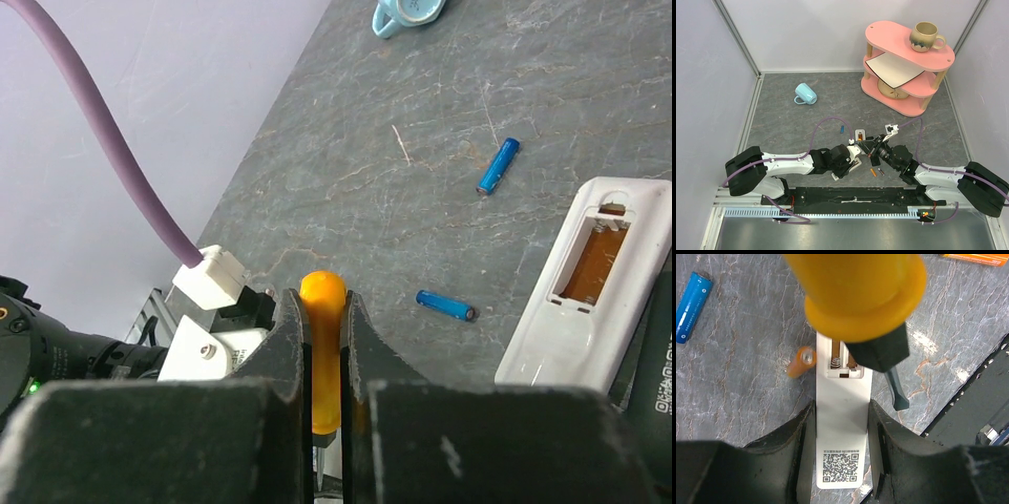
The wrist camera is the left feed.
**How far is the orange-handled screwdriver seen at (323, 357) from me, looking through this camera?**
~13.4 cm

**How far away does the spot at pixel (354, 277) sit from the point where this was shot?**
~35.9 cm

**Distance of the spot at pixel (128, 300) from the lens?**
~71.0 cm

**What is the true 3D distance from the orange-handled screwdriver seen at (323, 357) to the spot at pixel (197, 246)?**
~57.4 cm

